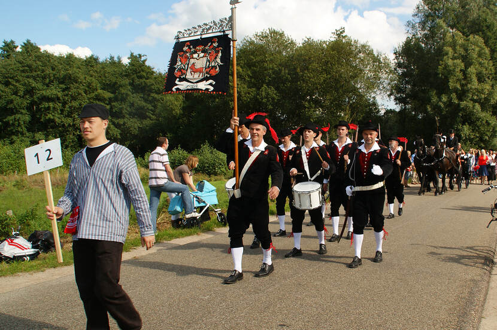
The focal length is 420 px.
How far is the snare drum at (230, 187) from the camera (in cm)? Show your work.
Edges: (232, 177), (229, 198)
Actual size: about 33.7 cm
Size in the image = sqrt((232 - 229)^2 + (198 - 177)^2) = 21 px
Depth = focal length * actual size / size in the image = 420 * 33.7 / 21 = 674.0 cm
